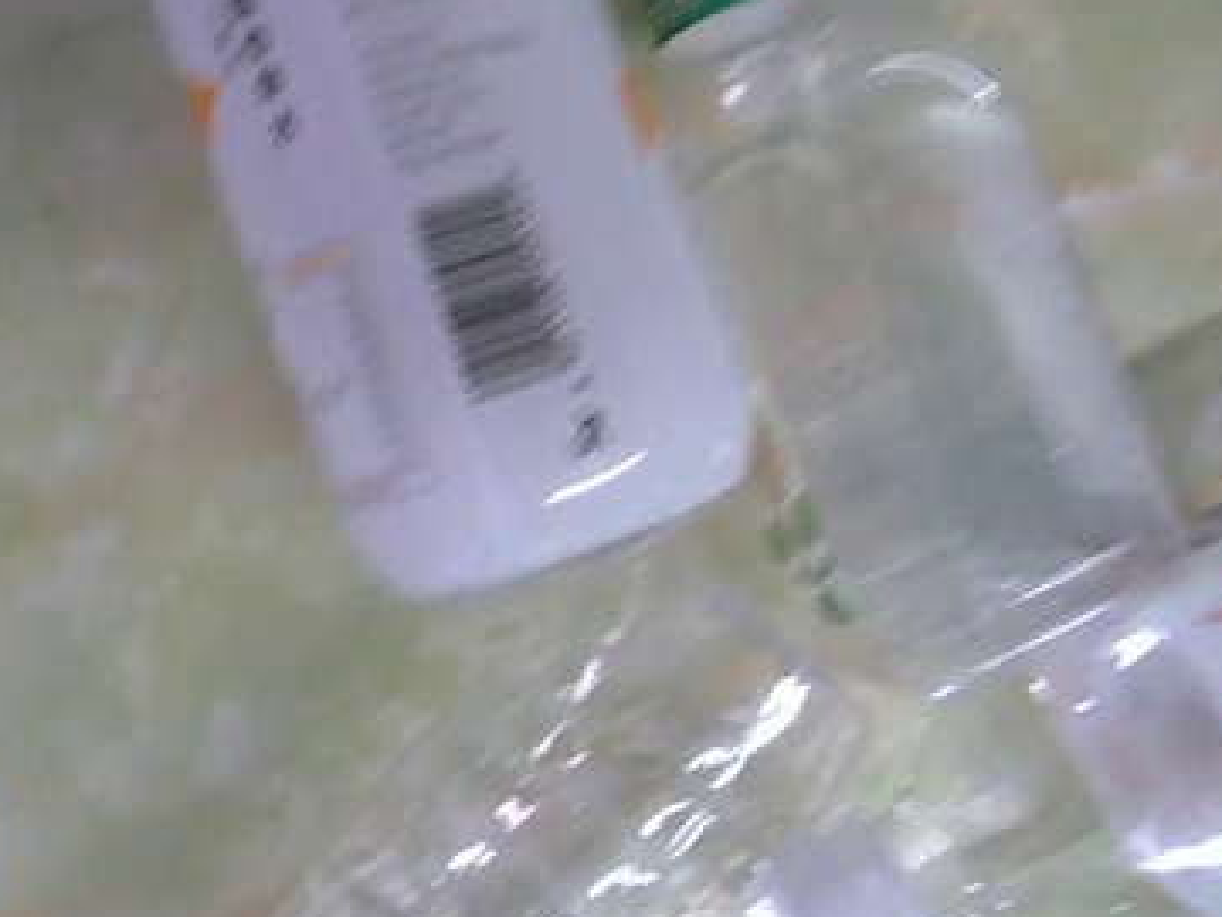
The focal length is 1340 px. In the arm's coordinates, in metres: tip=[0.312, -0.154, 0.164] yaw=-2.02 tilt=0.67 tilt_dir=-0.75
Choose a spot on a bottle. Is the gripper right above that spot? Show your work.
Bottle: pixel (874, 208)
Where the gripper would land: (489, 585)
Offset right in the image: about 0.059 m
Offset up in the image: about 0.056 m
Image right, in the arm's axes = (cos(yaw), sin(yaw)) = (cos(-2.02), sin(-2.02)) = (-0.434, -0.901)
Image up, in the arm's axes = (-sin(yaw), cos(yaw)) = (0.901, -0.434)
Move = offset right * image right + offset up * image up = 0.059 * (-0.434, -0.901) + 0.056 * (0.901, -0.434) = (0.025, -0.077) m
Goal = tip + move = (0.312, -0.154) + (0.025, -0.077) = (0.337, -0.231) m
Length of the move = sqrt(0.025^2 + (-0.077)^2) = 0.081 m
Lined up (within 0.02 m)? 0.081 >= 0.02, so no
